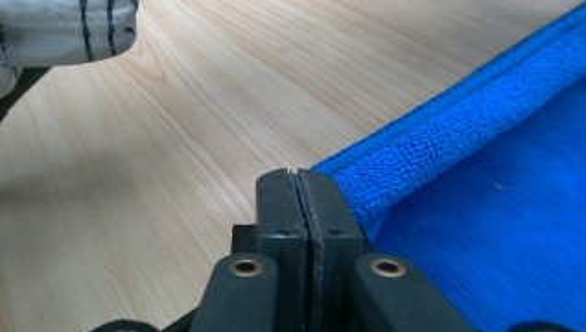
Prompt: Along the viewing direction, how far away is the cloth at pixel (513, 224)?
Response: 162 mm

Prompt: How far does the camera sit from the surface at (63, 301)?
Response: 156 mm

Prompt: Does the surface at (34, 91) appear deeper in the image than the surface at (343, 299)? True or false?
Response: true

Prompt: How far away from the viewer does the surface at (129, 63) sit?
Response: 261 mm

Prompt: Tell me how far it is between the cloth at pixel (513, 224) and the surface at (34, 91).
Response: 282 mm

